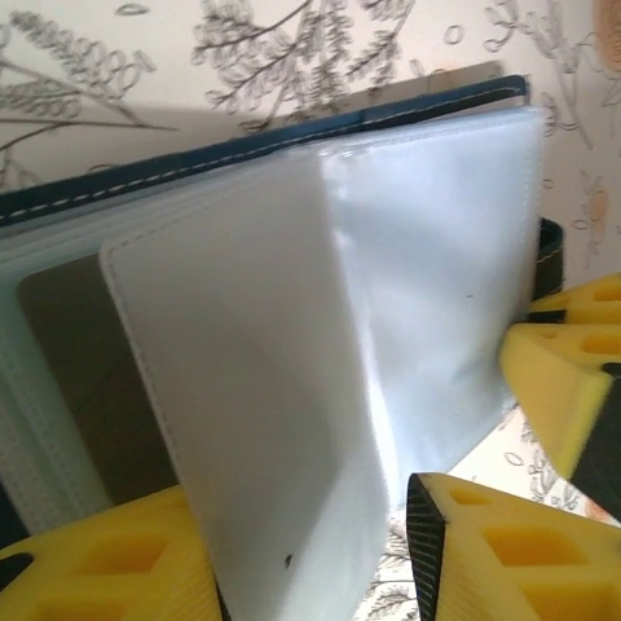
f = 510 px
What's the sideways correction so the jaws line up with the brownish card @ (x=61, y=330)? In metres, please.
Left by 0.042 m.
distance camera the brownish card @ (x=61, y=330)
In metres, please.
~0.078 m.
Up-down offset from the TCP line to the brownish card @ (x=61, y=330), per the wrist camera? In metres, please.
Up by 0.035 m.
